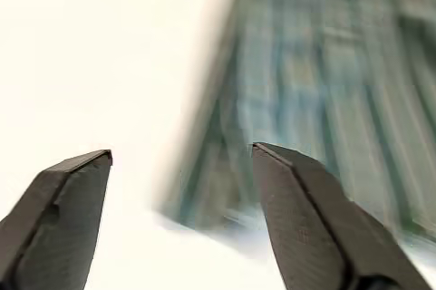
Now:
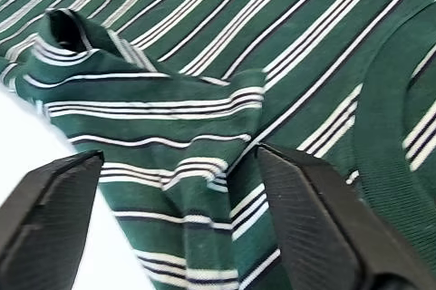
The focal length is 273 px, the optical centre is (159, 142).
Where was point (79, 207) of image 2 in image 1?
on the gripper
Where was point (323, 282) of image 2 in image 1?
on the gripper
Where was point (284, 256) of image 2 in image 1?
on the gripper
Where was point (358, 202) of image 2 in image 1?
on the gripper
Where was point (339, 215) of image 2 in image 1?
on the gripper
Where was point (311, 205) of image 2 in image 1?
on the gripper
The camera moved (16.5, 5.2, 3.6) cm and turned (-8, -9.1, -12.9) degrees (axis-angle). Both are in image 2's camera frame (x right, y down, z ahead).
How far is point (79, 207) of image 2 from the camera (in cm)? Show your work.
Same point in image 1: it moves with the camera, so can't triangulate
Depth ≈ 7.9 cm
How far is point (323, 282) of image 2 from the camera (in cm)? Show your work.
Same point in image 1: it moves with the camera, so can't triangulate
Depth ≈ 6.0 cm
